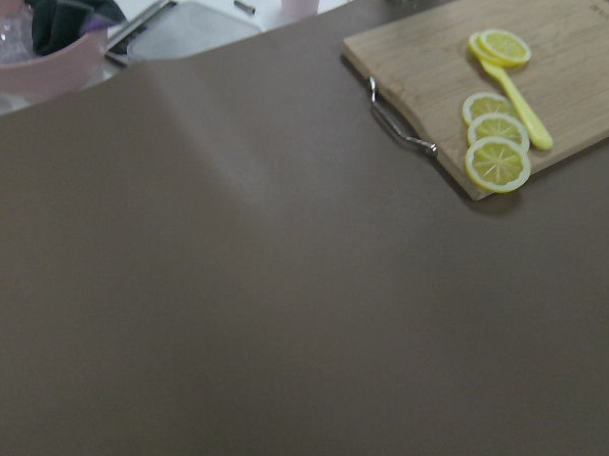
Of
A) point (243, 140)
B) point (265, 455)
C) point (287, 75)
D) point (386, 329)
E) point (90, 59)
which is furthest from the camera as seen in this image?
point (90, 59)

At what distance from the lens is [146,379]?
1.165 ft

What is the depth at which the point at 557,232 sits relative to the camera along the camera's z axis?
0.428 m

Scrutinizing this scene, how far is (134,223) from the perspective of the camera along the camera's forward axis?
424 millimetres

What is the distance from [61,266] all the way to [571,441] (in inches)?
16.51

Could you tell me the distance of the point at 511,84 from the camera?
1.596 feet

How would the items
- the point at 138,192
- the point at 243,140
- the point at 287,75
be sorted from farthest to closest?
the point at 287,75, the point at 243,140, the point at 138,192

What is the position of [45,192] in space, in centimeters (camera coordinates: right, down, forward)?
(-23.9, -3.3, 43.8)

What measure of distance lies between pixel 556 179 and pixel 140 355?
16.02 inches

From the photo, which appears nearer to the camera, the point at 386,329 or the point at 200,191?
the point at 386,329

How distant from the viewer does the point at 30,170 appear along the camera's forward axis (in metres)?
0.451

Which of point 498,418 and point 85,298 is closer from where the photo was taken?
point 498,418

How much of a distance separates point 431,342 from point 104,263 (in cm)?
27.8

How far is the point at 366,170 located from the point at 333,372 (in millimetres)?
197

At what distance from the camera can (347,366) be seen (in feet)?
1.191

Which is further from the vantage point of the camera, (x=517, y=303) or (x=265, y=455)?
(x=517, y=303)

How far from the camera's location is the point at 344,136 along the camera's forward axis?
0.481 metres

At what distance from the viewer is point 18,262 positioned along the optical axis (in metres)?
0.402

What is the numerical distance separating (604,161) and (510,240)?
0.483ft

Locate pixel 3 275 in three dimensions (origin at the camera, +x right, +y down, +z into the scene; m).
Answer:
(-0.252, 0.040, 0.396)

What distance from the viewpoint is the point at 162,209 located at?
0.432 metres

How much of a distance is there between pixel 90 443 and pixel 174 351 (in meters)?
0.083

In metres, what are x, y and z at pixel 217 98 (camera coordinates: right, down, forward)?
(-0.092, -0.137, 0.504)
